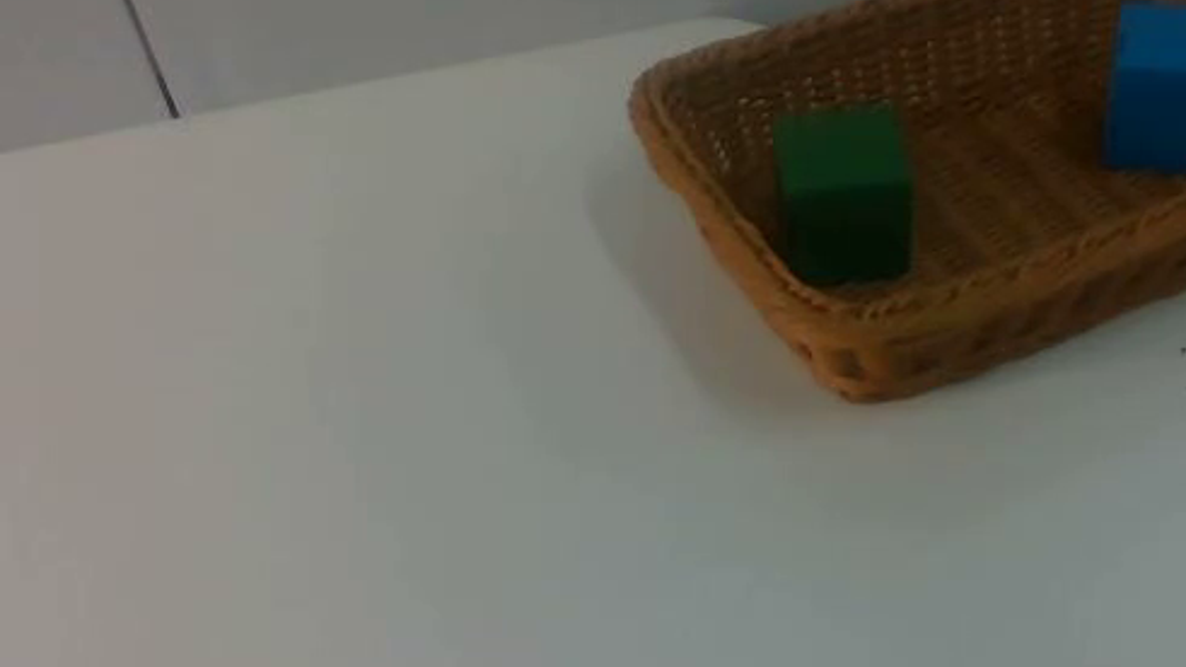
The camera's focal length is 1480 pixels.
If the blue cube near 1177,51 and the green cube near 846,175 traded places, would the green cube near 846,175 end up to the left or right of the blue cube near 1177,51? right
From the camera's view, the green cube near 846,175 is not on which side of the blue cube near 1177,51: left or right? right
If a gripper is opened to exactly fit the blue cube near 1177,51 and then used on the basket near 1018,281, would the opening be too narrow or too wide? too narrow
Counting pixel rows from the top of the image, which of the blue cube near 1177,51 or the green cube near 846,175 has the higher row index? the green cube
